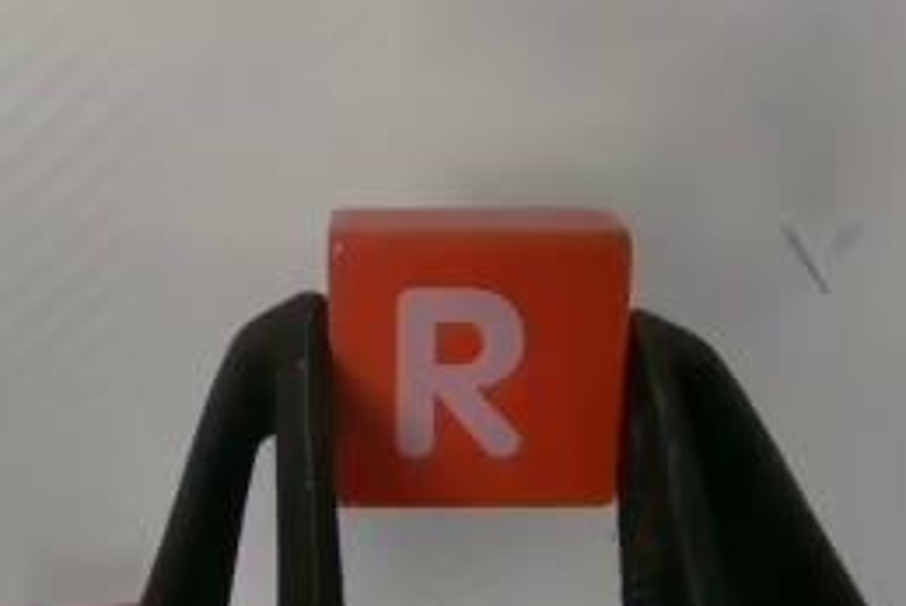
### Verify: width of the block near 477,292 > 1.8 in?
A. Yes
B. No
B. No

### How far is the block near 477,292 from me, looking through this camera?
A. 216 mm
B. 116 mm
B. 116 mm

